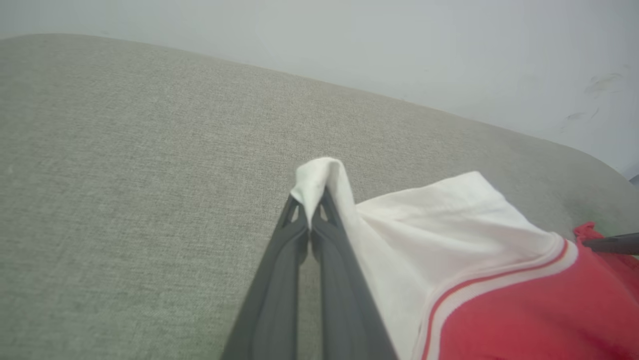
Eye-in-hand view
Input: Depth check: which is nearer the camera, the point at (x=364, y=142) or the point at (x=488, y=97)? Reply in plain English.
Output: The point at (x=364, y=142), I think.
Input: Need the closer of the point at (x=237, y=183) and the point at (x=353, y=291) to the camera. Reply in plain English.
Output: The point at (x=353, y=291), it seems.
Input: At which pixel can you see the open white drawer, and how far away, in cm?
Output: I can't spot any open white drawer.
